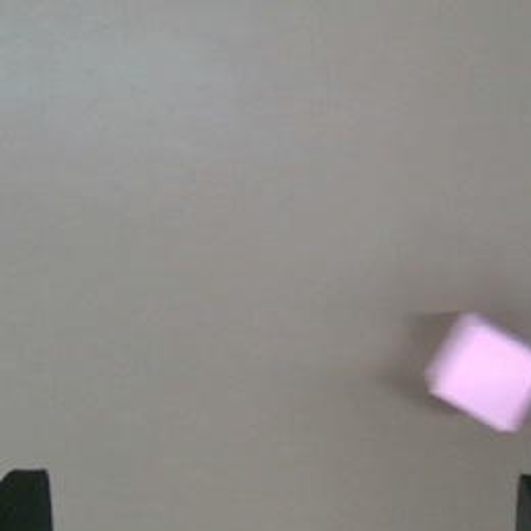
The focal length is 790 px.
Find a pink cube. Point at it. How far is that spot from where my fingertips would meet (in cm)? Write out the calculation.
Where the fingertips would meet: at (283, 520), depth ~ 16.4 cm
Pink cube: at (487, 374), depth ~ 58.7 cm
Forward = object depth - fingertip depth = 58.7 - 16.4 = 42.3 cm
Right of the fingertips ~ 12.4 cm
Down from the fingertips ~ 5.2 cm
Total distance = sqrt(forward**2 + right**2 + down**2) = sqrt(42.3**2 + 12.4**2 + 5.2**2) = 44.4 cm
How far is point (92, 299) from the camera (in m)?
0.643
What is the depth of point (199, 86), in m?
0.633
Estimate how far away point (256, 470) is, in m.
0.652
